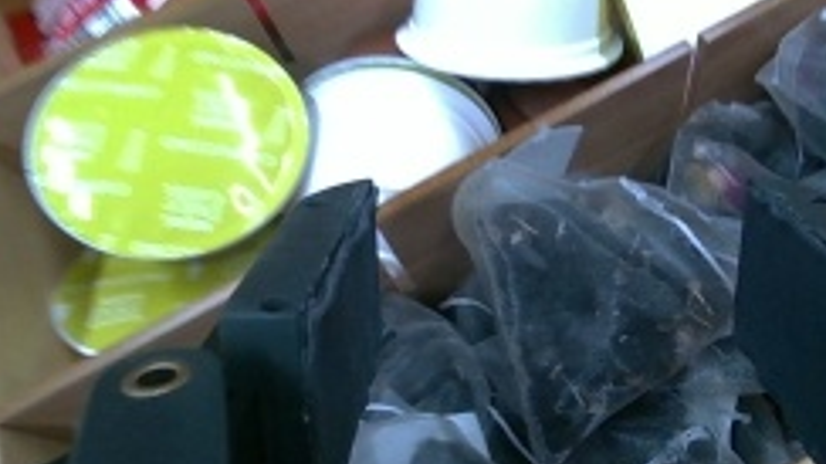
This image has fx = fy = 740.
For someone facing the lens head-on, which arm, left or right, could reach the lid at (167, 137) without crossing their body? right
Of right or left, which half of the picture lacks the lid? right
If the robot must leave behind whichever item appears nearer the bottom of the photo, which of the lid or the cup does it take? the cup
